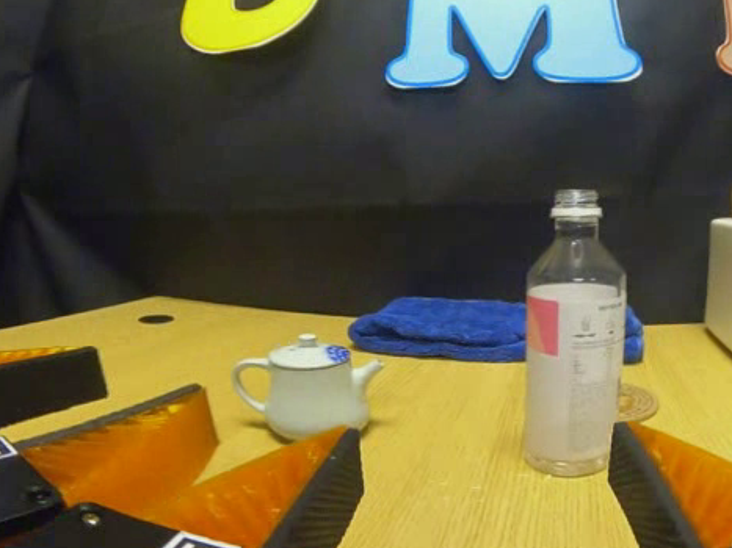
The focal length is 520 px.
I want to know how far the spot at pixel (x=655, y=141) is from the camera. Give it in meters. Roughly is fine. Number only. 0.45
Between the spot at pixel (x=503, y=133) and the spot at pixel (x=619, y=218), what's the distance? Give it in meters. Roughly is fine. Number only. 0.17
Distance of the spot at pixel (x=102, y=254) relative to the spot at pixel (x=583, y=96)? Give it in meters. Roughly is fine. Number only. 0.75
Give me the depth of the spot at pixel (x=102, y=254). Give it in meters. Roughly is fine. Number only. 0.74
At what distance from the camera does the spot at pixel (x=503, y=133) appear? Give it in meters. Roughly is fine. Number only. 0.50
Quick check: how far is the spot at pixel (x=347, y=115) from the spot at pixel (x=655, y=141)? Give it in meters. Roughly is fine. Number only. 0.36
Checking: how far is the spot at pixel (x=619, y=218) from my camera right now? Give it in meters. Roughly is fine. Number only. 0.48
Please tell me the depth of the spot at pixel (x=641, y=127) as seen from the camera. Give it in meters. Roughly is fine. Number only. 0.46
